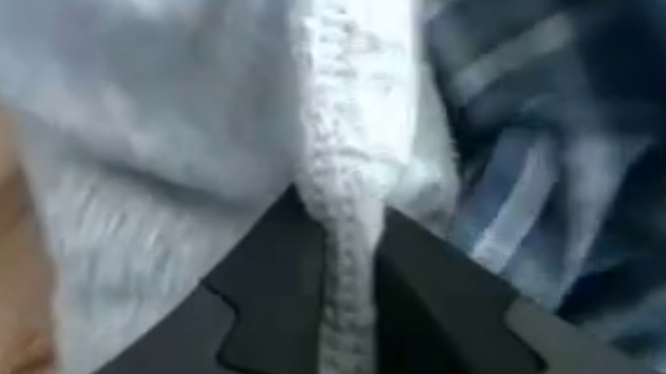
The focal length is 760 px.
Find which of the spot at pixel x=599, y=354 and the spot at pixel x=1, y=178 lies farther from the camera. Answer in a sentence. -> From the camera's viewpoint, the farther of the spot at pixel x=599, y=354 and the spot at pixel x=1, y=178 is the spot at pixel x=1, y=178.
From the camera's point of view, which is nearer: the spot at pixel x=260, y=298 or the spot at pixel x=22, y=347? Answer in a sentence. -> Of the spot at pixel x=260, y=298 and the spot at pixel x=22, y=347, the lower depth value goes to the spot at pixel x=260, y=298.
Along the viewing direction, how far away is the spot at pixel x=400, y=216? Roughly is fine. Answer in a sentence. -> In camera coordinates, the spot at pixel x=400, y=216 has a depth of 98 millimeters.
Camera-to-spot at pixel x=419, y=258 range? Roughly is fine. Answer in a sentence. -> Looking through the camera, the spot at pixel x=419, y=258 is about 87 millimeters away.
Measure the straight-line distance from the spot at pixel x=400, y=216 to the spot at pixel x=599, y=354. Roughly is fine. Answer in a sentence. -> The distance from the spot at pixel x=400, y=216 to the spot at pixel x=599, y=354 is 35 millimeters.
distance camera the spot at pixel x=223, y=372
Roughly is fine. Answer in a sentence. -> From the viewpoint of this photo, the spot at pixel x=223, y=372 is 62 millimeters away.
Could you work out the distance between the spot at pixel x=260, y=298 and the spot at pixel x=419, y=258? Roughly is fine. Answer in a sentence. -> The Euclidean distance from the spot at pixel x=260, y=298 to the spot at pixel x=419, y=258 measures 21 millimeters.
